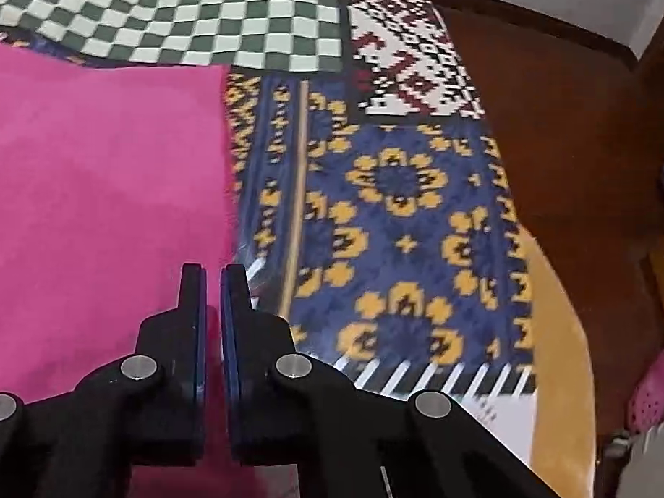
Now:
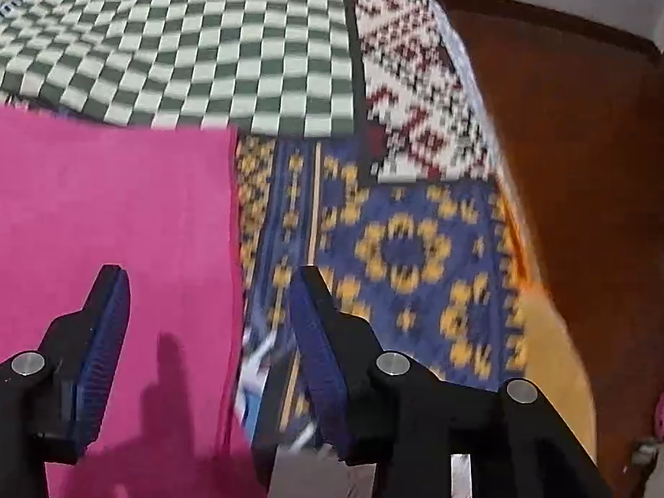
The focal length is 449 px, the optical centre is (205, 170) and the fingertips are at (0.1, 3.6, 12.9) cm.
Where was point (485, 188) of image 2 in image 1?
[477, 126]
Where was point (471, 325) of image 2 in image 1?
[474, 254]
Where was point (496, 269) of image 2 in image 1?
[494, 202]
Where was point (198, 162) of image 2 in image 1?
[180, 91]
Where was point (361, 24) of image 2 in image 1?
out of view
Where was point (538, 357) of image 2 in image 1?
[542, 297]
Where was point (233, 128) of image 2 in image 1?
[220, 65]
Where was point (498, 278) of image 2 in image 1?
[497, 210]
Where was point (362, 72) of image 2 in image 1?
[348, 18]
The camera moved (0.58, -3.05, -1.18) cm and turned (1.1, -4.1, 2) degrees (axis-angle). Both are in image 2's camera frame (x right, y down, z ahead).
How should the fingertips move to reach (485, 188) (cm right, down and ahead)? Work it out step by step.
In image 1: (477, 126)
Lens distortion: too large to triangulate
Depth by eye ~ 18.9 cm
Right of the camera ~ 13.7 cm
Down from the camera ~ 0.9 cm
From the fingertips = (right, down, depth) - fingertips = (13.7, 0.9, 18.9) - (0.1, 3.6, 12.9) = (13.6, -2.7, 6.0) cm
Between the fingers? no
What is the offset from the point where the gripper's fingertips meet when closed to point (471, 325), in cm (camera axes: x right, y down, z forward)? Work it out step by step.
In image 1: (474, 254)
Lens distortion: too large to triangulate
Depth by eye ~ 14.6 cm
Right of the camera ~ 10.5 cm
Down from the camera ~ 6.1 cm
From the fingertips = (right, down, depth) - fingertips = (10.5, 6.1, 14.6) - (0.1, 3.6, 12.9) = (10.4, 2.5, 1.7) cm
Between the fingers? no
